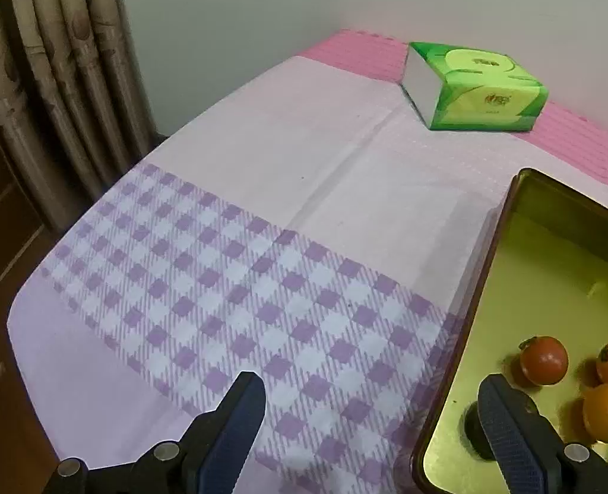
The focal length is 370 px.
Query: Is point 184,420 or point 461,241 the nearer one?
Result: Between point 184,420 and point 461,241, the one closer to the camera is point 184,420.
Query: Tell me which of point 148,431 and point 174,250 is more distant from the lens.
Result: Given point 148,431 and point 174,250, the farther one from the lens is point 174,250.
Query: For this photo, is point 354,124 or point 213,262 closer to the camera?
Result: Looking at point 354,124 and point 213,262, what sits nearer the lens is point 213,262.
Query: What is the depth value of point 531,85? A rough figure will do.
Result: In camera coordinates, point 531,85 has a depth of 296 millimetres.
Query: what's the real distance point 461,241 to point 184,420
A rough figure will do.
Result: The estimated distance from point 184,420 to point 461,241 is 220 millimetres.
